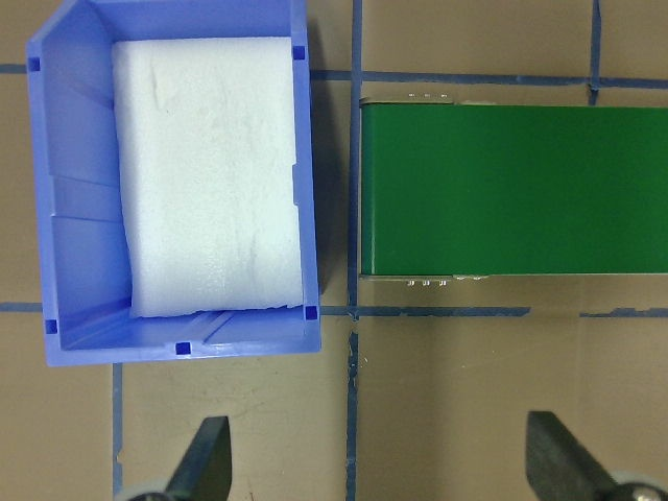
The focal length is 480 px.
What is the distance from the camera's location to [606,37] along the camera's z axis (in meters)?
0.496

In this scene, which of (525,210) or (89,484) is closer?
(525,210)

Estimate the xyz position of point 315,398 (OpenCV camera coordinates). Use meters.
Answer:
(-0.022, 0.150, 0.498)

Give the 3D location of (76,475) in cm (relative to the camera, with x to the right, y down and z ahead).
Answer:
(-26.6, 22.8, 49.3)

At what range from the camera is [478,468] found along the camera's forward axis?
1.665ft

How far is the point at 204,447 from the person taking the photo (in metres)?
0.126

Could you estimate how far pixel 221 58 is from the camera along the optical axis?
0.455 m

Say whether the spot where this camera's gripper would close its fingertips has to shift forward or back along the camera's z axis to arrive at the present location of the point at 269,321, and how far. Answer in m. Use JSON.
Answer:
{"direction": "forward", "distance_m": 0.260}

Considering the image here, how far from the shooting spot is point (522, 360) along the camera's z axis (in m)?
0.505

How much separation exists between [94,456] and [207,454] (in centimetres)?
45.6

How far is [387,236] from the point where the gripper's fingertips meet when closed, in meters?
0.274

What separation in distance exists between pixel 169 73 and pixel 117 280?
0.199m

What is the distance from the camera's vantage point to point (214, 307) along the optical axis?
0.461 metres

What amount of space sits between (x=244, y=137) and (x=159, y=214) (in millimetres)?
109

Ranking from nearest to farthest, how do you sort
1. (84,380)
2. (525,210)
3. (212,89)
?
1. (525,210)
2. (212,89)
3. (84,380)

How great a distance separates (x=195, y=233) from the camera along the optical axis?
0.458 m

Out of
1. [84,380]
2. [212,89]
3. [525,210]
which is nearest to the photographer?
[525,210]

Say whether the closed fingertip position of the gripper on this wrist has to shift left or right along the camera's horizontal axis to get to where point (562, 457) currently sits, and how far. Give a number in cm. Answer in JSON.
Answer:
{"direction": "right", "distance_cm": 4.4}

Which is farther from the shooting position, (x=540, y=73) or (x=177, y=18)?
(x=540, y=73)

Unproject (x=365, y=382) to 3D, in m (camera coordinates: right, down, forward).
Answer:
(0.030, 0.134, 0.499)

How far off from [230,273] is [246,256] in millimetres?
23

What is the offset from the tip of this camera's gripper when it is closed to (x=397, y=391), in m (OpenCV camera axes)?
(0.050, 0.087, 0.341)

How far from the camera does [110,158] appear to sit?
442 mm

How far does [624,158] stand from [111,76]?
0.475m

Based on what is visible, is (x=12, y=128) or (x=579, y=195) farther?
(x=12, y=128)

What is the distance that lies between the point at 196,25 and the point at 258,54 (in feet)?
0.197

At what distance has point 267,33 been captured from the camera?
0.455m
